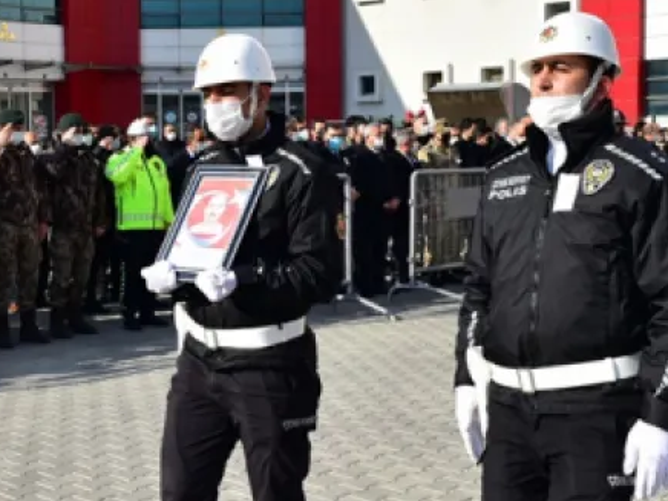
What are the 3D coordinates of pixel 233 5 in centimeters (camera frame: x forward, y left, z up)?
(3739, 330, 804)

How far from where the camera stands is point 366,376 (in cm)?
982

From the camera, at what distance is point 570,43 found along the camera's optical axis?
369 cm

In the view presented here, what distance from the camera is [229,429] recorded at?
13.9ft

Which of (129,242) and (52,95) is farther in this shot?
(52,95)

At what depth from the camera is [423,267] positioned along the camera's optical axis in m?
14.3

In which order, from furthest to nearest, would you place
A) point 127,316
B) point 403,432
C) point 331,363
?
point 127,316 > point 331,363 > point 403,432

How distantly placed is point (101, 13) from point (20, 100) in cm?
397

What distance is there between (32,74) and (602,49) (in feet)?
108

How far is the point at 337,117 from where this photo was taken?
123ft

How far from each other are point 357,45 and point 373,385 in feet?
94.3

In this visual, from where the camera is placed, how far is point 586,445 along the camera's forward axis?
3.51 m

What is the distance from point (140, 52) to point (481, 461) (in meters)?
34.7

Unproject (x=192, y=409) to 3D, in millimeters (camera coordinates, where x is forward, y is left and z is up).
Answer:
(4233, 525, -587)

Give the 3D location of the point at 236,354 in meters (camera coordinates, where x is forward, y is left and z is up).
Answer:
(4.12, 0.35, -0.37)

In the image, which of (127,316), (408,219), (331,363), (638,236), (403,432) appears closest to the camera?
(638,236)

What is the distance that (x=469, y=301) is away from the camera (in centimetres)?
397

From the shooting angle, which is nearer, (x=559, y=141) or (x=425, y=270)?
(x=559, y=141)

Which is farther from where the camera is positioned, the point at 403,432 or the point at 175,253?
the point at 403,432

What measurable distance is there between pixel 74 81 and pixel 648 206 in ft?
112

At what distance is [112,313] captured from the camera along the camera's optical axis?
44.0ft

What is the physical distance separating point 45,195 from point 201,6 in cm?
2677

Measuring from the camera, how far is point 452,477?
6808mm
